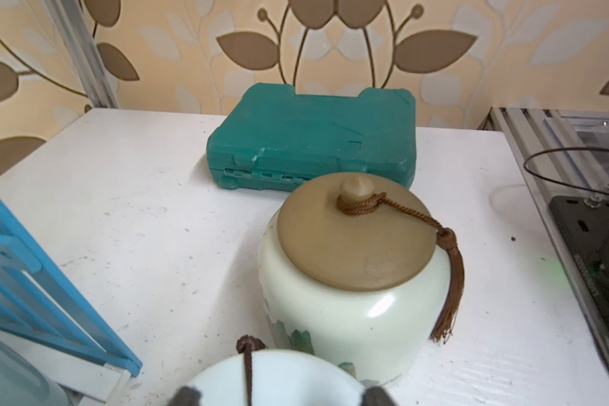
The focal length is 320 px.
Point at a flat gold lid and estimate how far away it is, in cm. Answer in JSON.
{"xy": [350, 249], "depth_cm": 17.7}
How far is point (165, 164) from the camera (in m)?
0.448
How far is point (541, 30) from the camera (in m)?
0.426
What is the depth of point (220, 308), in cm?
28.0
